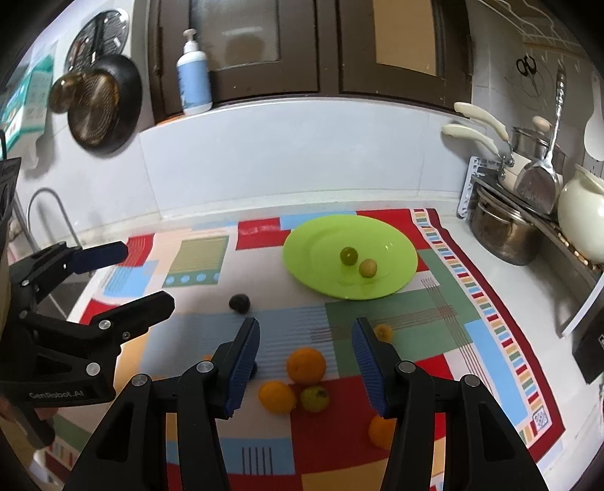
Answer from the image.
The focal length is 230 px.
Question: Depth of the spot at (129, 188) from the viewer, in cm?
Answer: About 39.0 cm

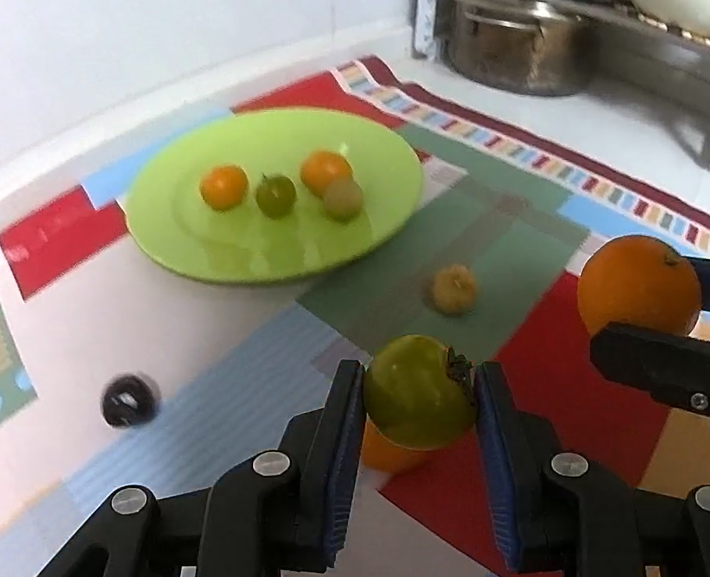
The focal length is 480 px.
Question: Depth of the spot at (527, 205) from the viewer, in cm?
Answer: About 34.1 cm

